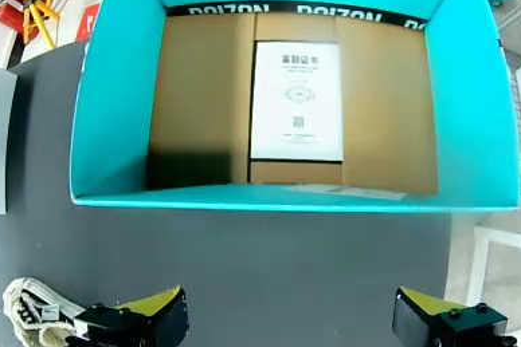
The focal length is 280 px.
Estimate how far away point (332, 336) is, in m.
0.354
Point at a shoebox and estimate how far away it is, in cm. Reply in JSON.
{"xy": [125, 51], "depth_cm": 25.0}
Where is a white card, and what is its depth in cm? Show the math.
Location: (297, 101)
Endpoints: (253, 102), (340, 102)
Size in pixels = 340 - 253 = 87 px
Physical size: about 11.1 cm
Distance from the camera = focal length * physical size / size in pixels = 280 * 11.1 / 87 = 35.7 cm
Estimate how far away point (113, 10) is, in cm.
20.4
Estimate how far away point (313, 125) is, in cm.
34.8
